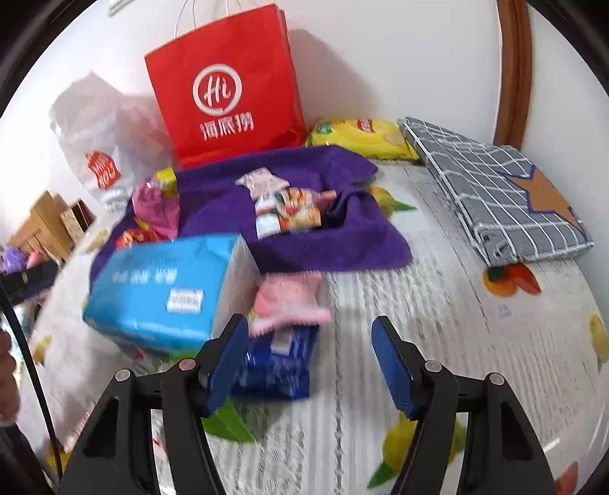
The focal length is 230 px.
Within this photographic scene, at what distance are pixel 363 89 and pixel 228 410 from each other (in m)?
0.49

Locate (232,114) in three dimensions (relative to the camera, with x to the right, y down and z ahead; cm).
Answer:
(-11.7, -21.9, 29.2)

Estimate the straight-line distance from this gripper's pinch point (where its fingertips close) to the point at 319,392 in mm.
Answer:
52

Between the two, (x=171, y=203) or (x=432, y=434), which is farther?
(x=171, y=203)

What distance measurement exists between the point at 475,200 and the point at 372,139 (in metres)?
0.20

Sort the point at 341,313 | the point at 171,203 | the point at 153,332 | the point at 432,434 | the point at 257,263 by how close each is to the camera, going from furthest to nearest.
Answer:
1. the point at 171,203
2. the point at 257,263
3. the point at 341,313
4. the point at 153,332
5. the point at 432,434

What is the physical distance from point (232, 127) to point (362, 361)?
355 mm

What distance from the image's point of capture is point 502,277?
16.6 cm

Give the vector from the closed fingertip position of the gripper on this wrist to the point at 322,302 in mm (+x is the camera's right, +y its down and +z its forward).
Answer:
(9, -2, 54)

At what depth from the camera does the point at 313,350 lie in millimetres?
158

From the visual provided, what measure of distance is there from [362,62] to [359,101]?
84 mm

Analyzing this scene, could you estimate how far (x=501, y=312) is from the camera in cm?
14.6

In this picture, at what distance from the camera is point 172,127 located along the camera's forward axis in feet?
0.99

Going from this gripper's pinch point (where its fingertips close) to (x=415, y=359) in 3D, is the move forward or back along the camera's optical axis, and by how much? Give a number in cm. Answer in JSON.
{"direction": "back", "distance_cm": 5.4}

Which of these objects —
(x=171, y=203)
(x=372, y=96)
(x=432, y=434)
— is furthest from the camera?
(x=372, y=96)

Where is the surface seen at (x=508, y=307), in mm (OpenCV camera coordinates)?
(174, 42, 146)

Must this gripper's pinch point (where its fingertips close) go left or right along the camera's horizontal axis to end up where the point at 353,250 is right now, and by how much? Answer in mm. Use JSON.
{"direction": "right", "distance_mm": 35}

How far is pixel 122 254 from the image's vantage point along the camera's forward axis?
0.17 meters

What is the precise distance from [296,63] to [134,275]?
42.1 centimetres

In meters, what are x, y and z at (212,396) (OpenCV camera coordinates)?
(-0.031, 0.044, 0.061)

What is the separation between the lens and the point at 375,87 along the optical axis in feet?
1.12

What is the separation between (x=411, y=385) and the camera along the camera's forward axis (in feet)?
0.21

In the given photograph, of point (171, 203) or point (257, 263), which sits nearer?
point (257, 263)

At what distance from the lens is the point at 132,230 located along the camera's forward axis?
238mm

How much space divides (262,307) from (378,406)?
0.10 meters

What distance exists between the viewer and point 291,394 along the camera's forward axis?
0.424 feet
